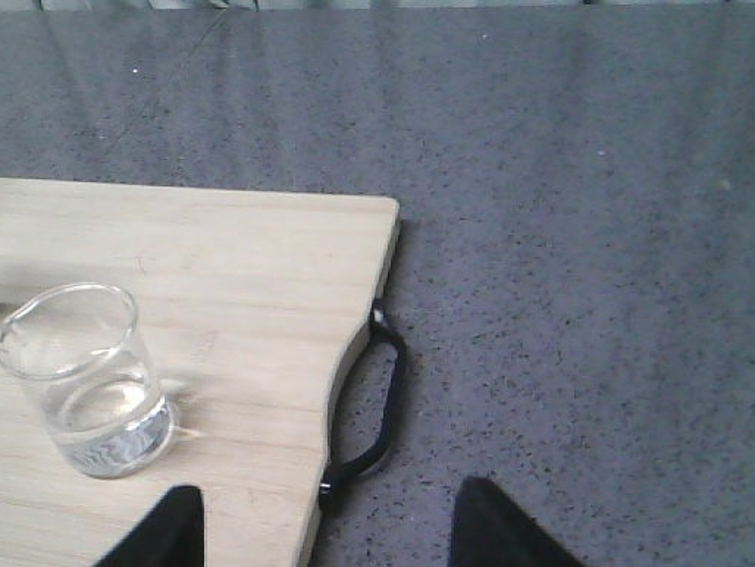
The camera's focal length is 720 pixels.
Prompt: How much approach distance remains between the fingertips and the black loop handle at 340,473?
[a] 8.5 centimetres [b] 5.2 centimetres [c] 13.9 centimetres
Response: [c]

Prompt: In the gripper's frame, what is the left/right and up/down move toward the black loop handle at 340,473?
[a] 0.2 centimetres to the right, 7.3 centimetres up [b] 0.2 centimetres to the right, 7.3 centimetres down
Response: [b]

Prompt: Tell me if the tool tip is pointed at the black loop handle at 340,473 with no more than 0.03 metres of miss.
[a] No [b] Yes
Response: [a]

